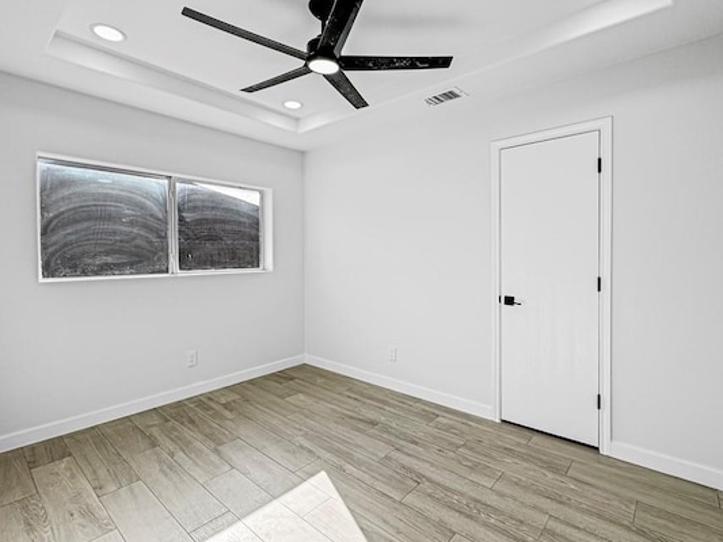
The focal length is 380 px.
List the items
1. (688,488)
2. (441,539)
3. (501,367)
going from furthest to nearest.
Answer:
(501,367), (688,488), (441,539)

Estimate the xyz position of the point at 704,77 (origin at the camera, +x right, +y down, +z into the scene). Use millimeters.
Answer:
(1983, -1118, 2118)

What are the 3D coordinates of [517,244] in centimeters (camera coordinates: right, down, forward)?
(121, -21, 289)

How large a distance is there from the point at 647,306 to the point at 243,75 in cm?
324

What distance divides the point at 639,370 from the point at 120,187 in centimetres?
406

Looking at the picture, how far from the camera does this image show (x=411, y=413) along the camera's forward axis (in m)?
3.22

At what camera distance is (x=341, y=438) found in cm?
281

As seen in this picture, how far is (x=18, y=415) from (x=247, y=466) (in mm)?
1664

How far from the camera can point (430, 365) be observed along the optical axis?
137 inches

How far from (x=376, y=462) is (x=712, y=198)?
256 cm

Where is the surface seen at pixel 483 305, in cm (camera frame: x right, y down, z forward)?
(101, 28, 311)

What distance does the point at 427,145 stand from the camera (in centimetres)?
339

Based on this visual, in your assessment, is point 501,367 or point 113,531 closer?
point 113,531

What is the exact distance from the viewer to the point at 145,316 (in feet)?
10.7

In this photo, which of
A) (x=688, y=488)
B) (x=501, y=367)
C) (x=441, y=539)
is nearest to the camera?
(x=441, y=539)

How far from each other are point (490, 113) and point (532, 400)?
2286 mm

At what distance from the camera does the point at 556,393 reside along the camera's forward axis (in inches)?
109

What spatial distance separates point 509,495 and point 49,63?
3.82 metres

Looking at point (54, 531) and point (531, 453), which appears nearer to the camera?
point (54, 531)

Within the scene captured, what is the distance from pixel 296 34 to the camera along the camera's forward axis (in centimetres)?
235

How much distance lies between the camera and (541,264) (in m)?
2.79

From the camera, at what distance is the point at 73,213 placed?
2.88 meters

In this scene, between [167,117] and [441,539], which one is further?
[167,117]
